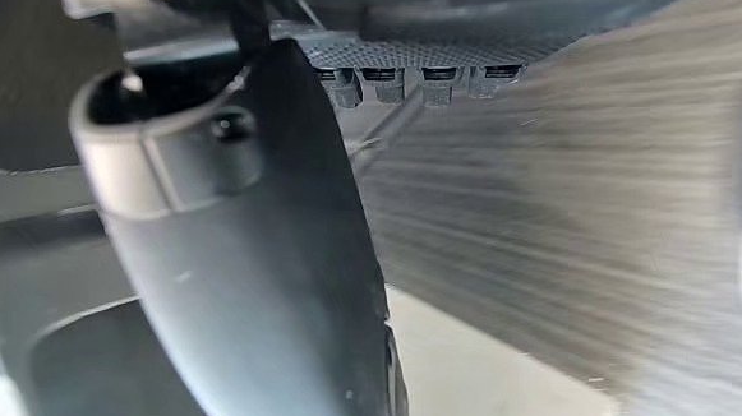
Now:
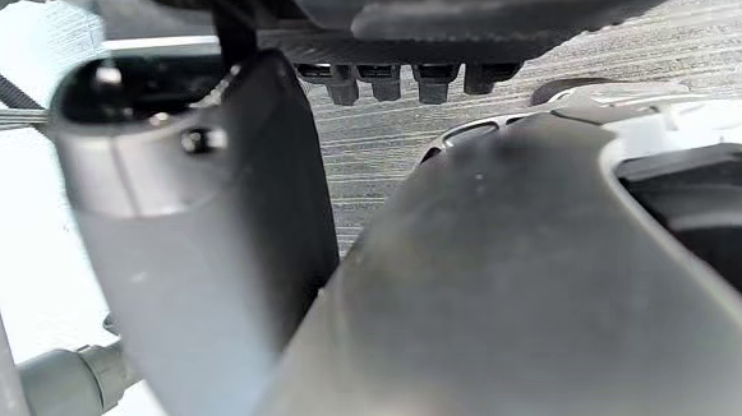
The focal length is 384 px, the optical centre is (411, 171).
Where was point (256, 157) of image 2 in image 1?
on the gripper
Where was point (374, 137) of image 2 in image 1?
[502, 143]
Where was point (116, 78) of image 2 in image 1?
on the gripper
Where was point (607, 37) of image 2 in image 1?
out of view
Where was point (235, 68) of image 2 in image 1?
on the gripper
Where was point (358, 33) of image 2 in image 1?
on the gripper
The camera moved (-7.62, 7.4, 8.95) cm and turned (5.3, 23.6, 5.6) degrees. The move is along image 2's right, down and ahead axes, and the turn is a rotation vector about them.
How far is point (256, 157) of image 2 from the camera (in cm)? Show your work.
Match in image 1: it moves with the camera, so can't triangulate
Depth by eye ≈ 5.4 cm
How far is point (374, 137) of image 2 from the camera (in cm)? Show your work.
Match in image 1: (502, 143)
Lens distortion: small
Without the rotation = (502, 143) rotated by (-5.3, -23.6, -5.6) degrees = (340, 178)
Shift in y = 178 − 137 = 41 px
Pixels from centre = 178 − 171 = 7 px
Depth = (focal length × move down − pixels from centre × move ahead) ÷ shift = (384 × 7.4 − 7 × 8.95) ÷ 41 = (2841.6 − 62.65) ÷ 41 = 2778.95 ÷ 41 = 67.8 cm
